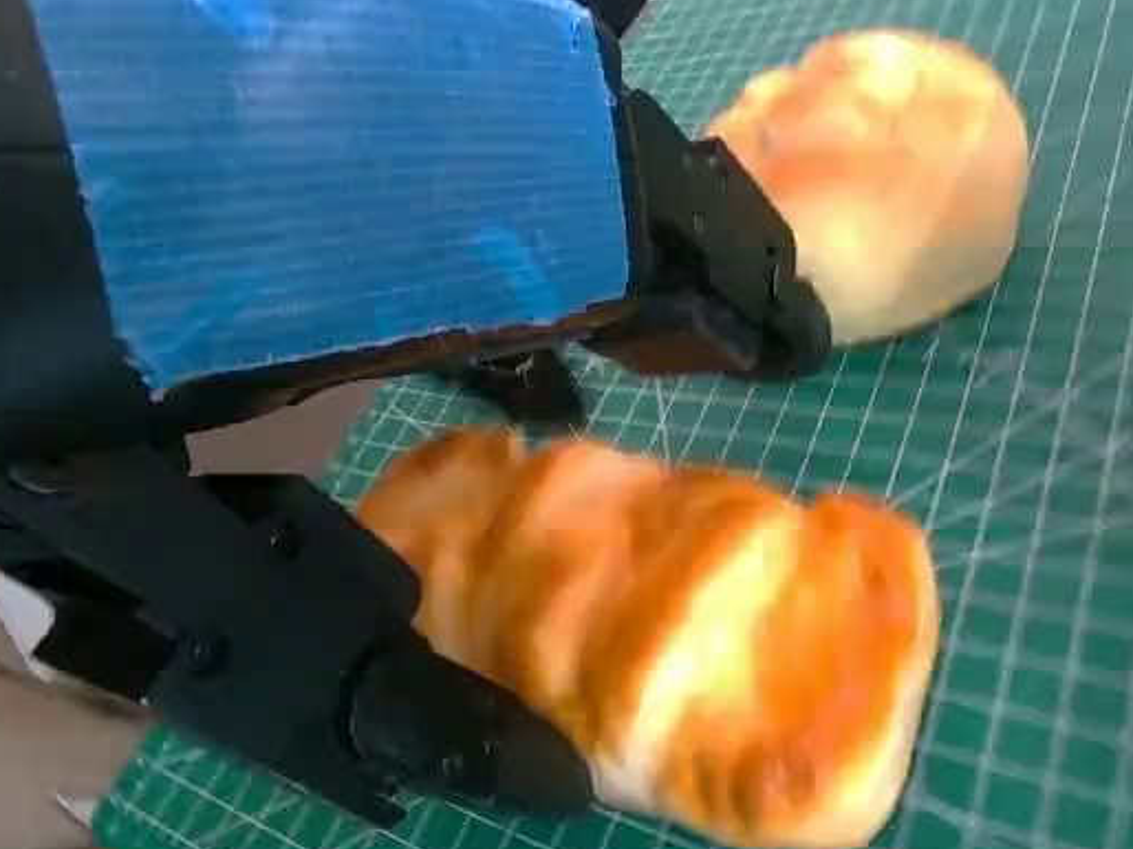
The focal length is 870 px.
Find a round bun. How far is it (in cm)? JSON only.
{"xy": [882, 144], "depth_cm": 17.3}
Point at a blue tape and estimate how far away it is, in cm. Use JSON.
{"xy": [276, 140], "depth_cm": 5.8}
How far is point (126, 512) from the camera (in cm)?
7.1
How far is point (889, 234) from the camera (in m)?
0.175
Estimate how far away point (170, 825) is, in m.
0.189
